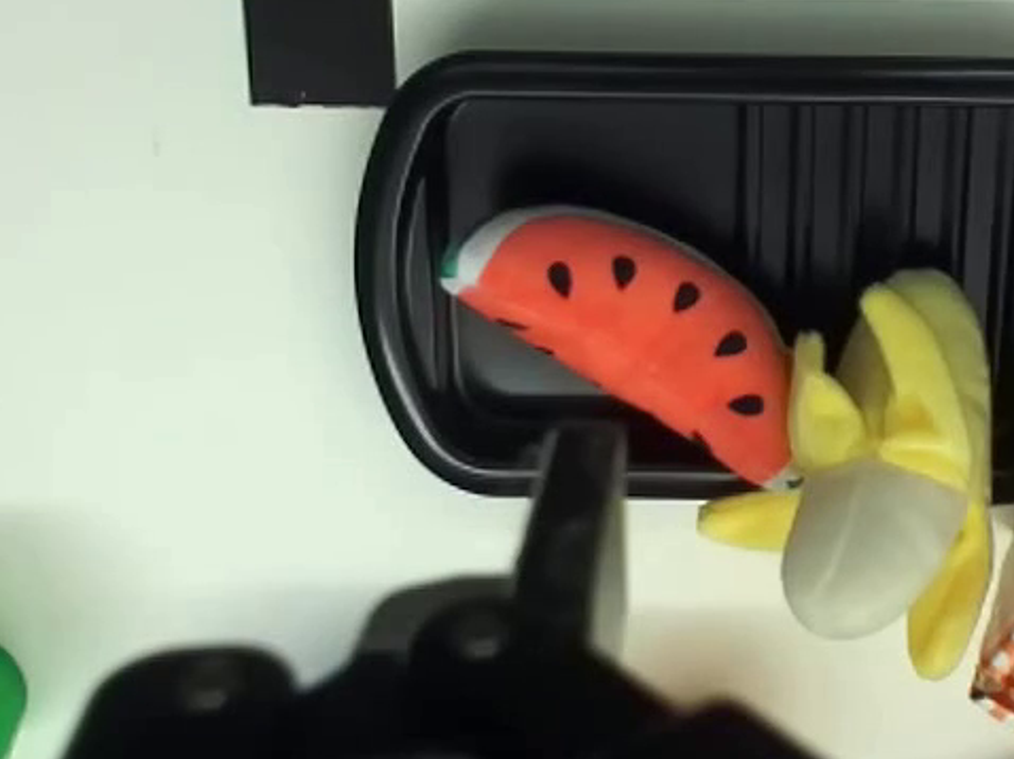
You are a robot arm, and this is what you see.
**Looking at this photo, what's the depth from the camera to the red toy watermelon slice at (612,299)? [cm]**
49.3 centimeters

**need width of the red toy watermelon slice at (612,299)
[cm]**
5.3 centimeters

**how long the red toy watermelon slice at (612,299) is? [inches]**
4.4 inches

